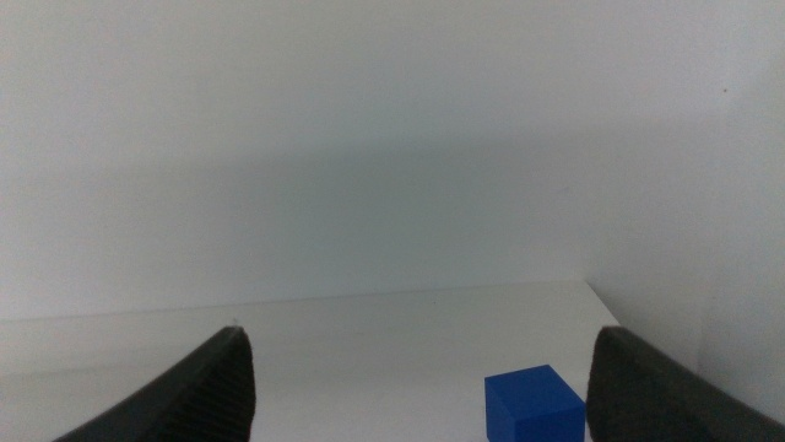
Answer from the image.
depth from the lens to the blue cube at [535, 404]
34 centimeters.

